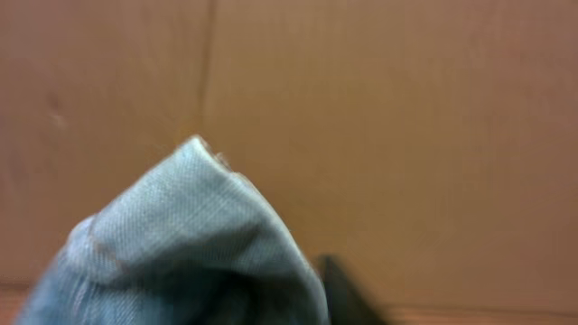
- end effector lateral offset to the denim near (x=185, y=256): 3 centimeters left
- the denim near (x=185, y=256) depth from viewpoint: 10 centimeters
